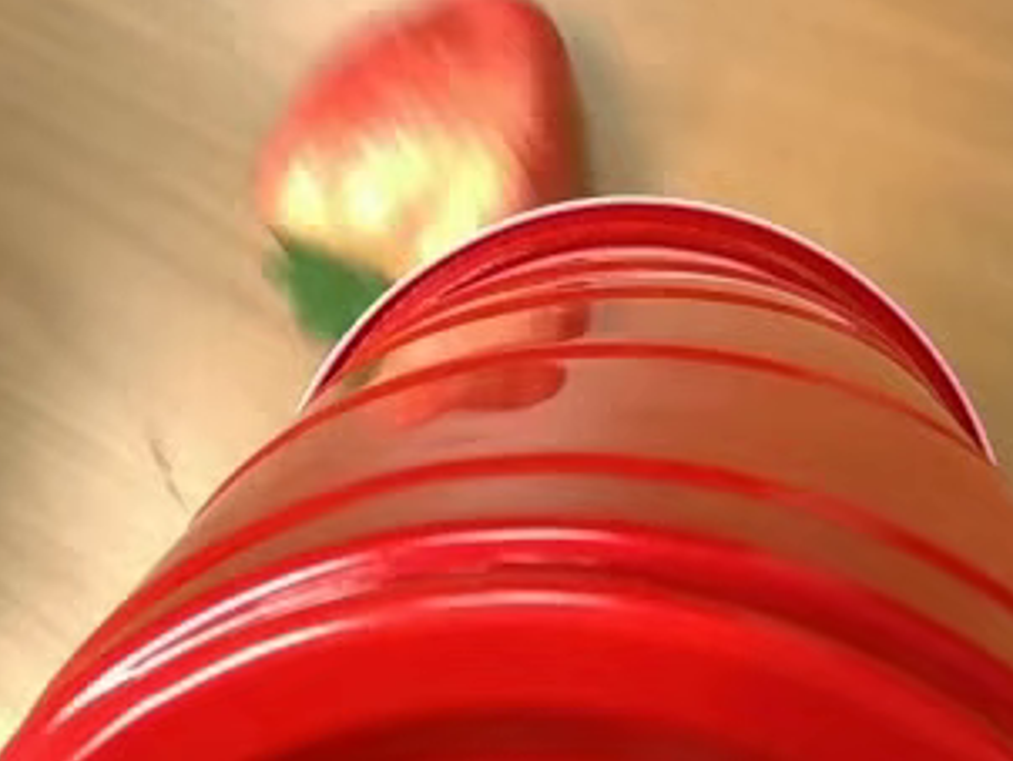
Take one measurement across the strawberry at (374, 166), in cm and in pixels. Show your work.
Actual span ≈ 6.9 cm
Edge pixels: (270, 228), (564, 53)
Span in pixels = √((564 − 270)² + (228 − 53)²) = 342 px
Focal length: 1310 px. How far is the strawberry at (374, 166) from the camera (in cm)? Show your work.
Distance from the camera = focal length × actual span / span in pixels = 1310 × 6.9 / 342 = 26.4 cm
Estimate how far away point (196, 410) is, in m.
0.293
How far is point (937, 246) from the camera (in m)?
0.283
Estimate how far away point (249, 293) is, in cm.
29.4
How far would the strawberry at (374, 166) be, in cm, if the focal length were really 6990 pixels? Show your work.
Distance from the camera = focal length × actual span / span in pixels = 6990 × 6.9 / 342 = 141.0 cm
